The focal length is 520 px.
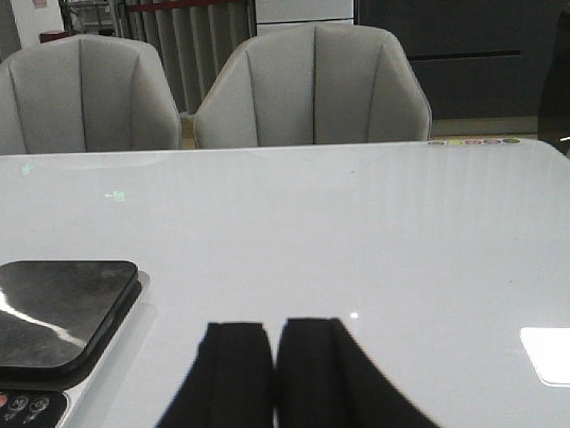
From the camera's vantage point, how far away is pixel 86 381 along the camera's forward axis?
0.350 meters

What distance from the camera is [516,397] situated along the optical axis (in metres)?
0.360

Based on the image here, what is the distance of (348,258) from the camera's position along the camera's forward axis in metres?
0.537

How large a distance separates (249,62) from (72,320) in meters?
0.855

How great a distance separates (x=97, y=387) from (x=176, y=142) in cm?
76.7

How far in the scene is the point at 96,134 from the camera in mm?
1198

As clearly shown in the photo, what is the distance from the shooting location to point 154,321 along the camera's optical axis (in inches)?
17.77

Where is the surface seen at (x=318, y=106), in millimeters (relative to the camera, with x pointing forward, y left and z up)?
(1164, -75, 237)

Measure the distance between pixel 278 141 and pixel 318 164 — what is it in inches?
15.18

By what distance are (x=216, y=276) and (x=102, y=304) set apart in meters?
0.131

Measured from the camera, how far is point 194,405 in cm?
8.2

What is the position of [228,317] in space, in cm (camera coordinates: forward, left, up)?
(45.3, 4.9, -9.0)

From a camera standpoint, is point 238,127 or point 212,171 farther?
point 238,127

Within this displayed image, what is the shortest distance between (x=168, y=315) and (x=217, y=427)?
39.7cm

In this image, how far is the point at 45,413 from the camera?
12.78 inches

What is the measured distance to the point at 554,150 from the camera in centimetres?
79.9

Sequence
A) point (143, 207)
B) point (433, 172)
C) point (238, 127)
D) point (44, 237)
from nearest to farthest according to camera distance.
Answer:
point (44, 237) < point (143, 207) < point (433, 172) < point (238, 127)

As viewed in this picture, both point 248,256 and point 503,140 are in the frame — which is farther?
point 503,140

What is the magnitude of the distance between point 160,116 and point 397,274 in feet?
2.427

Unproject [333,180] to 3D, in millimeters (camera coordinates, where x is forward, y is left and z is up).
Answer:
(738, -68, 48)

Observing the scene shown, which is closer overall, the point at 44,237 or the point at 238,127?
the point at 44,237

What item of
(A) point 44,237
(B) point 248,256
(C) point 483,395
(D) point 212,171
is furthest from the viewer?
(D) point 212,171

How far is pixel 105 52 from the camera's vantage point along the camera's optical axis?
116.5 centimetres
